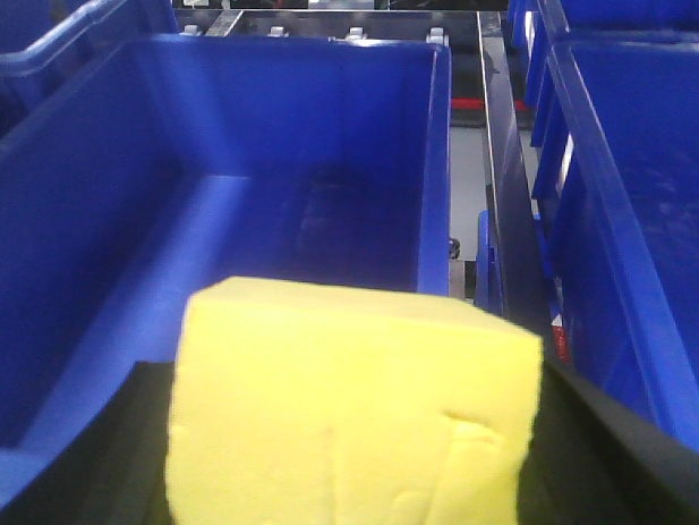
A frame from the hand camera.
how far away is the yellow foam block near column 356, row 411 from the camera in this shot
[inches] A rough figure will do. Tell me briefly.
Close to 3in.

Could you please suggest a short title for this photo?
Yellow Object Over Blue Bins

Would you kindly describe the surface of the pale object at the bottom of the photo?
It looks mostly plain and pale yellow, with a few brighter yellow patches near its lower part.

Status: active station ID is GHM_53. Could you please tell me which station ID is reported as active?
GHM_53

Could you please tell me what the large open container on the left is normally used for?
It is normally used for holding or storing items.

what is distance between the yellow foam block near column 356, row 411 and the open blue bin near column 310, row 162
[inches] A rough figure will do. Tell me briefly.
About 23in, straight-line.

